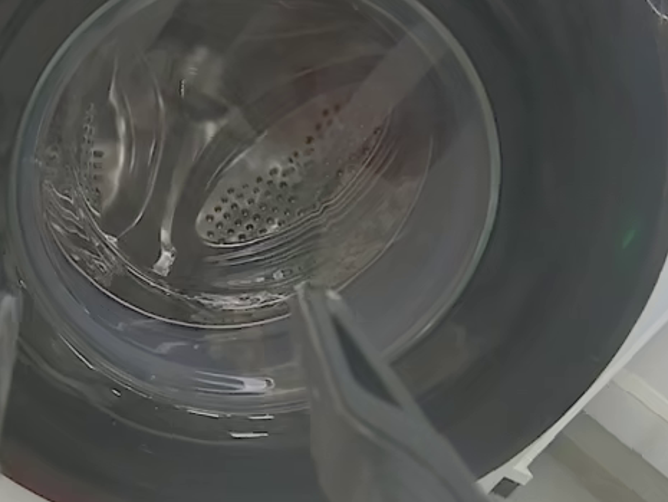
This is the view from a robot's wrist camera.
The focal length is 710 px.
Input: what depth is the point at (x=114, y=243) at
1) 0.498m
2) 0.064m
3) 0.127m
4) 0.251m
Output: 1)
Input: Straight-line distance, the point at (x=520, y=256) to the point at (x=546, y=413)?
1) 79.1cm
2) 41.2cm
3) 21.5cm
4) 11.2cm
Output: 4)
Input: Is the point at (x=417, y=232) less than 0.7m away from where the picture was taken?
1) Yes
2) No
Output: 1)
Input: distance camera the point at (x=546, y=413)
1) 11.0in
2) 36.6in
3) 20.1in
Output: 3)
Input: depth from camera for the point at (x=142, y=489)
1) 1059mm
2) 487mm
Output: 2)
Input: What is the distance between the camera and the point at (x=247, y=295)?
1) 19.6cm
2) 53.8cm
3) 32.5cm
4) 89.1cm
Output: 2)
